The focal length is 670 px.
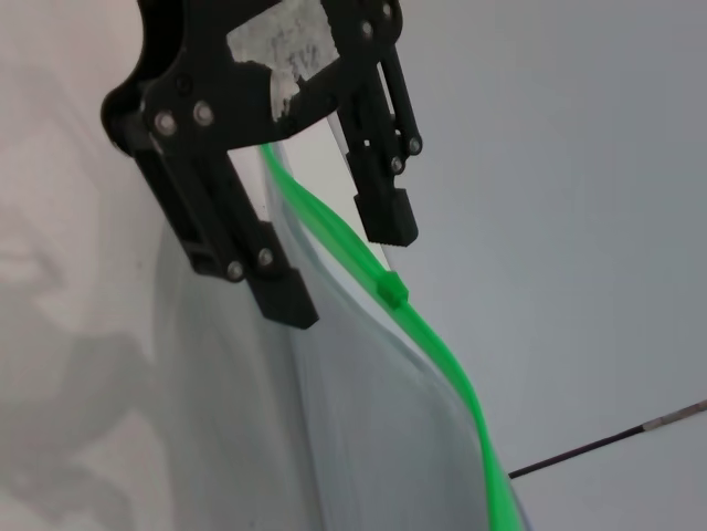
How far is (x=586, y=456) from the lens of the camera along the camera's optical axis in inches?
16.54

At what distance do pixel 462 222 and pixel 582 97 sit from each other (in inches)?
4.53

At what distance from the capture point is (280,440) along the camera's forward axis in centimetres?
35.2

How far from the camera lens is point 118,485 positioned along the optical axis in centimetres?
28.3

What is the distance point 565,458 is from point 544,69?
0.834ft

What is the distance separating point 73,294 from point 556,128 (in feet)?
1.01

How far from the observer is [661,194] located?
0.40 meters

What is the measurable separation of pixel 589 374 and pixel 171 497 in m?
0.26

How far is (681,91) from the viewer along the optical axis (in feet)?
1.28

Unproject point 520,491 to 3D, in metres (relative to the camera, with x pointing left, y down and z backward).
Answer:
(-0.106, 0.149, -0.447)

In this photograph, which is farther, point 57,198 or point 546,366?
point 546,366

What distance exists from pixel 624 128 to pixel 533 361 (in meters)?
0.16

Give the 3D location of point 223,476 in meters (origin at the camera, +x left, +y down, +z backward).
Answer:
(0.065, 0.099, -0.319)

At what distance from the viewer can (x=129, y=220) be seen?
35.2cm

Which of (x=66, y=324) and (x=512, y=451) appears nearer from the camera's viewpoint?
(x=66, y=324)

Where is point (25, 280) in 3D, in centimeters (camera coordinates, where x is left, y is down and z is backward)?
(14.7, 0.6, -29.7)

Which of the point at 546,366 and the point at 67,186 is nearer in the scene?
the point at 67,186

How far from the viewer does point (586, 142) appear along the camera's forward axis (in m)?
0.43

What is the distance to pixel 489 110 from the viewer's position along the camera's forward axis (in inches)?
18.50

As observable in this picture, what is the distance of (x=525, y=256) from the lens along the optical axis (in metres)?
0.45

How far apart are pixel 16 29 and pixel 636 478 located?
43.1 centimetres
